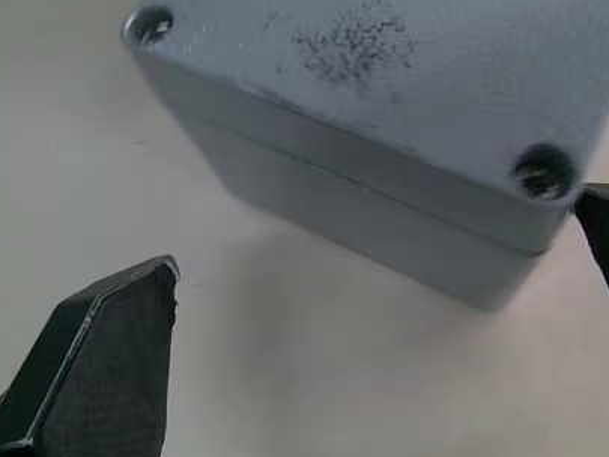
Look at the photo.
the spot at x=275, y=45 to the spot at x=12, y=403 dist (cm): 5.6
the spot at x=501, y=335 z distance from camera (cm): 11.8
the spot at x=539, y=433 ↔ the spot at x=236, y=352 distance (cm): 5.9
